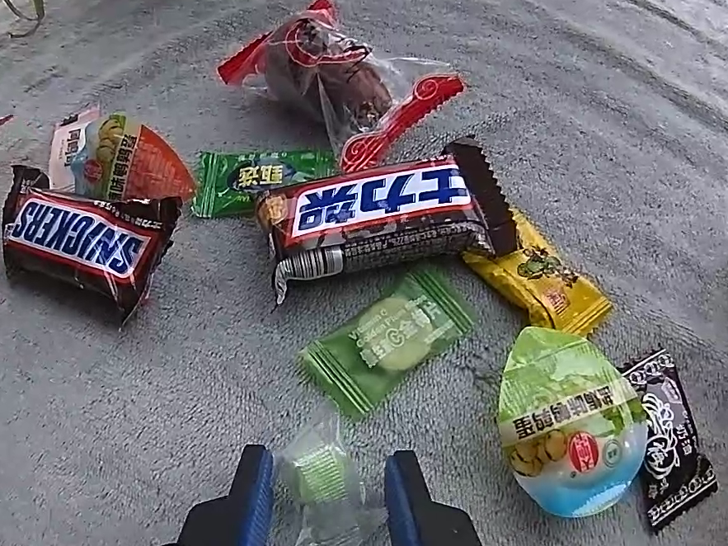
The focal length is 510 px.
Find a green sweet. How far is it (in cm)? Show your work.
Location: (359, 362)
Endpoints: (323, 390), (451, 288)
Apparent span = sqrt((451 - 323)^2 + (390 - 288)^2) = 164 px
Physical span: about 4.8 cm
Distance = focal length * physical span / apparent span = 510 * 4.8 / 164 = 14.9 cm
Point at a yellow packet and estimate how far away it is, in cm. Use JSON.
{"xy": [533, 276], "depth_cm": 13.9}
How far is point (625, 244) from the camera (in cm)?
14.9
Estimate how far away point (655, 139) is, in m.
0.166
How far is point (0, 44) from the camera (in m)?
0.228
